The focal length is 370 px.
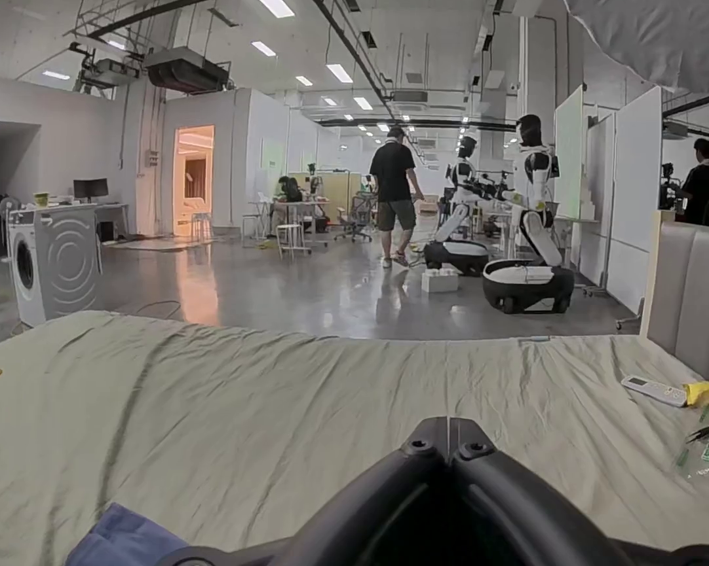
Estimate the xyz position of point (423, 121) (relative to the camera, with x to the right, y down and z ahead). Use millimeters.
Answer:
(1283, -3266, 6948)

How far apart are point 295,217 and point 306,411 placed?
5671 millimetres

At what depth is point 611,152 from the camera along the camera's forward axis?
8.909 ft

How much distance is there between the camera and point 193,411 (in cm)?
65.5

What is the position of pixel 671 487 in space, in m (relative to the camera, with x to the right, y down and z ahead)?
(0.413, 0.303, 0.332)

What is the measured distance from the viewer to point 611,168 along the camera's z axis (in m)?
2.74

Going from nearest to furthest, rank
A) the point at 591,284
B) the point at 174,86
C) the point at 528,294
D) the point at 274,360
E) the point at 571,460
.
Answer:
the point at 571,460
the point at 274,360
the point at 528,294
the point at 591,284
the point at 174,86

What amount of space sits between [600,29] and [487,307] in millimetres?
2326

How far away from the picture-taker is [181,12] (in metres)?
5.74

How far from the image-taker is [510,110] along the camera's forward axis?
21.102 feet

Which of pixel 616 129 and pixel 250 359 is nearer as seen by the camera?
pixel 250 359

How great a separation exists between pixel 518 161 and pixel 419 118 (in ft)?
17.16

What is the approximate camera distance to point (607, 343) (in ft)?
2.73

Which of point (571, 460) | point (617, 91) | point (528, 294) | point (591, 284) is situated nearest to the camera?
point (571, 460)

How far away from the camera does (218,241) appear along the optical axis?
6675 mm

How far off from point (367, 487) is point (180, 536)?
1.488 feet

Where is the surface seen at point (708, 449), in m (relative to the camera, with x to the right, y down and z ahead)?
(0.538, 0.290, 0.363)

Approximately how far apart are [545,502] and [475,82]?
27.225ft

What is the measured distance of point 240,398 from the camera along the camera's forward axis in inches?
27.98

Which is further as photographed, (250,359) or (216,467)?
(250,359)

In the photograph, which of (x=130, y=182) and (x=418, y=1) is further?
(x=130, y=182)

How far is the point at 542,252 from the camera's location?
2.62m

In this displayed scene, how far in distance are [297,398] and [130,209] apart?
25.469 ft
